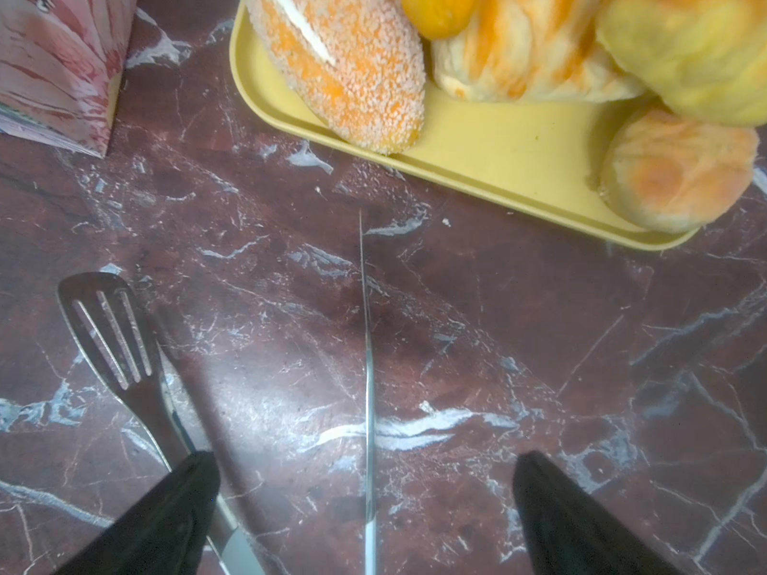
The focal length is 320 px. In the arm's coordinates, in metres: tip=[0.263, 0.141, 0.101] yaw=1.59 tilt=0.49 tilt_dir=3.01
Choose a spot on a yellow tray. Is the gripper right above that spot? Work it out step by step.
Yellow tray: pixel (517, 154)
Going straight down, the gripper lands at: (354, 380)
Gap right in the image ≈ 0.091 m
Gap up in the image ≈ 0.121 m
Image right, in the arm's axes = (cos(yaw), sin(yaw)) = (cos(1.59), sin(1.59)) = (-0.019, 1.000)
Image up, in the arm's axes = (-sin(yaw), cos(yaw)) = (-1.000, -0.019)
Move = gap right × image right + gap up × image up = 0.091 × (-0.019, 1.000) + 0.121 × (-1.000, -0.019) = (-0.123, 0.089) m
Target = tip + move = (0.263, 0.141) + (-0.123, 0.089) = (0.140, 0.230) m
Distance to move = √((-0.123)² + 0.089²) = 0.152 m
Lined up (within 0.02 m)? 0.152 ≥ 0.02, so no
